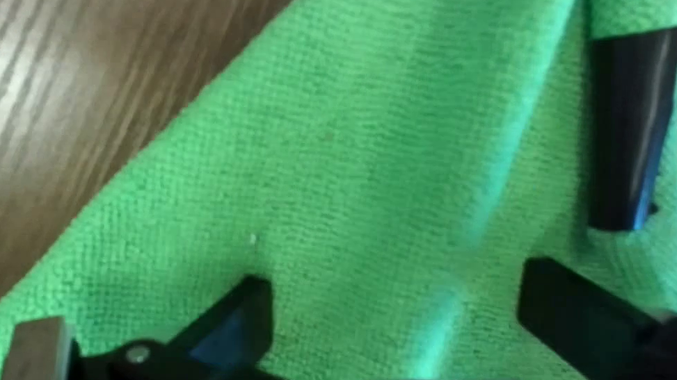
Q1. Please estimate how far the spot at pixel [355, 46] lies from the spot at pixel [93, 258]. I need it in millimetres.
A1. 86mm.

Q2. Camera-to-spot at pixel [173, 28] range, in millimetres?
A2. 136mm.

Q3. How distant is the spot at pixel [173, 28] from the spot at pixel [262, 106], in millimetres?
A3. 33mm.

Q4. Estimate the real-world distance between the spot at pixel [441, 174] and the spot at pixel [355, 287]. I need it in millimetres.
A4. 39mm.

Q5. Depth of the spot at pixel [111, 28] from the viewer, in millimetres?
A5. 133mm.

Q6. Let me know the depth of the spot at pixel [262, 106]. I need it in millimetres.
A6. 131mm.

